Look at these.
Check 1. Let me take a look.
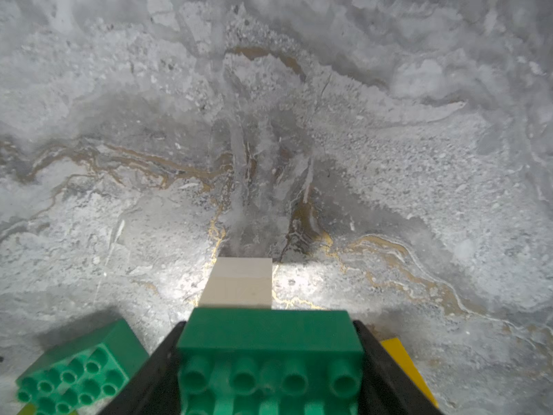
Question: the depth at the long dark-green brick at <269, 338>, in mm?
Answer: 73 mm

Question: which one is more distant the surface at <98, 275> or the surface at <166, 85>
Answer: the surface at <98, 275>

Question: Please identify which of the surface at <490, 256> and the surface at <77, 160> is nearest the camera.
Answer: the surface at <77, 160>

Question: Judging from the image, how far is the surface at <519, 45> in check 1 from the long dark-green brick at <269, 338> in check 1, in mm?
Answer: 152 mm

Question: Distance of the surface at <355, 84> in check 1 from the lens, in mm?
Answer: 103 mm

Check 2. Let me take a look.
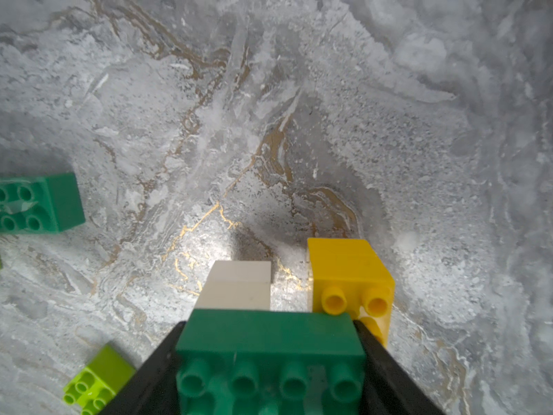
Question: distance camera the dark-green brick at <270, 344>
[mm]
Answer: 74 mm

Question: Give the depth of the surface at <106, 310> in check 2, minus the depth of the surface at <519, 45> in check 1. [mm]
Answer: 64 mm

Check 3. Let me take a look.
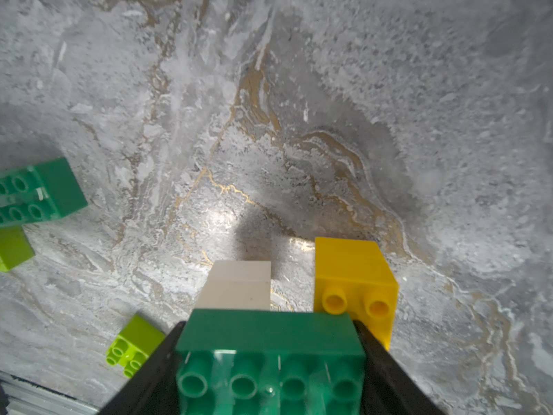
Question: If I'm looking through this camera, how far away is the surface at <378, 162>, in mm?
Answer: 114 mm

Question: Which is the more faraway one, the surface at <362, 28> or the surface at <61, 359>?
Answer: the surface at <61, 359>

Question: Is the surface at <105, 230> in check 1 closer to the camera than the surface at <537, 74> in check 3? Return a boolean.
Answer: false

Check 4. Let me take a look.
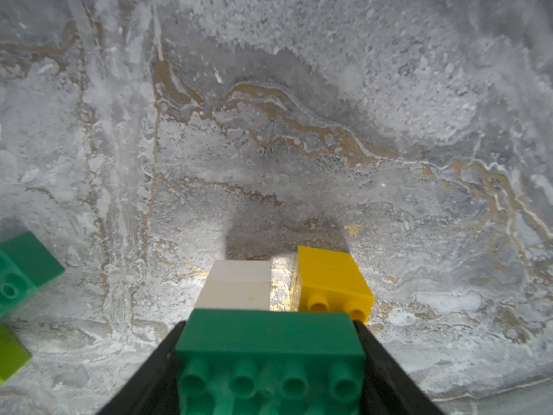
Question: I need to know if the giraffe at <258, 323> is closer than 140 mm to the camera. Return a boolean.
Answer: true

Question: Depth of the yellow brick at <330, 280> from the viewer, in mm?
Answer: 104 mm

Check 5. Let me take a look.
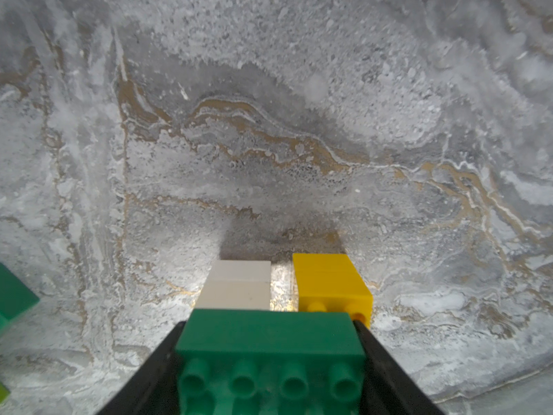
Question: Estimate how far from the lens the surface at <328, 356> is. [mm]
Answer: 72 mm

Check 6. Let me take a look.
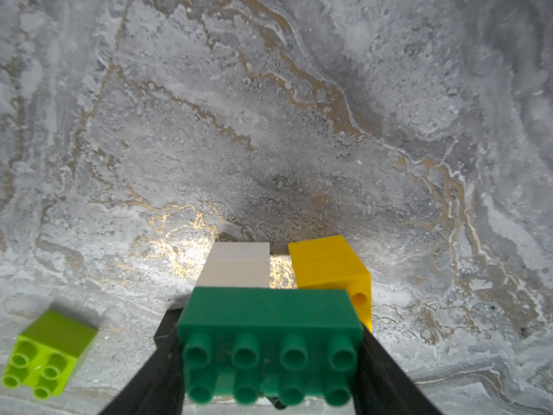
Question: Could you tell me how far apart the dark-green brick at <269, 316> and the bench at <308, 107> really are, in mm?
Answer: 90 mm

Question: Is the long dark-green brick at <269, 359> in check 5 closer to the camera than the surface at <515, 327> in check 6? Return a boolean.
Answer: true

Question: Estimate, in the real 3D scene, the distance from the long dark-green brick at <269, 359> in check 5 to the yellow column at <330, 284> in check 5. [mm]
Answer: 43 mm

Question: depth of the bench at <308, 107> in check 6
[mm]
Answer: 115 mm

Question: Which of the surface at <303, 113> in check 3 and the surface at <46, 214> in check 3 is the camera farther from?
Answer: the surface at <46, 214> in check 3

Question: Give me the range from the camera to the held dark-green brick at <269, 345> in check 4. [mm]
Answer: 72 mm

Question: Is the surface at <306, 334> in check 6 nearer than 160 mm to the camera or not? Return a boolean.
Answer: true

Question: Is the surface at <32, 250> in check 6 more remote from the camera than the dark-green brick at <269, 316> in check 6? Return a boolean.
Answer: true

